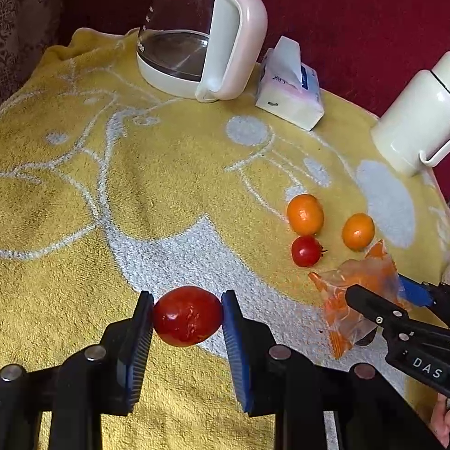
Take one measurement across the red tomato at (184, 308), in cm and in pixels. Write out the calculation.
True span ≈ 2.5 cm
Edge pixels: (178, 287), (196, 343)
Span in pixels = √((196 - 178)² + (343 - 287)²) = 59 px
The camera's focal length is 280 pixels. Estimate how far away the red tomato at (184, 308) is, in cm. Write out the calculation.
Distance = focal length × true span / span in pixels = 280 × 2.5 / 59 = 11.9 cm
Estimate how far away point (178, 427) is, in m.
0.162
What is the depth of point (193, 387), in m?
0.182
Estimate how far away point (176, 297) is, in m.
0.114
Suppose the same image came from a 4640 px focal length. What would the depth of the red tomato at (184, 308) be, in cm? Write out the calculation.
Distance = focal length × true span / span in pixels = 4640 × 2.5 / 59 = 196.6 cm
